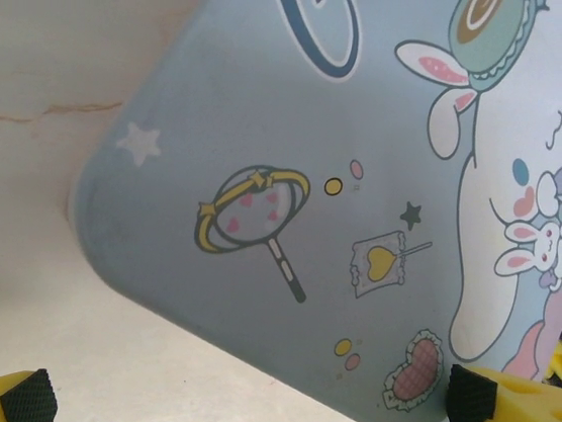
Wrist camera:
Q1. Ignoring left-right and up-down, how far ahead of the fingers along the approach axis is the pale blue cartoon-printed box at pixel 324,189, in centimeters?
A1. 0.7 cm.

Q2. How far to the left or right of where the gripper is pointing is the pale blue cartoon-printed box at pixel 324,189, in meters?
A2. 0.015 m to the right.

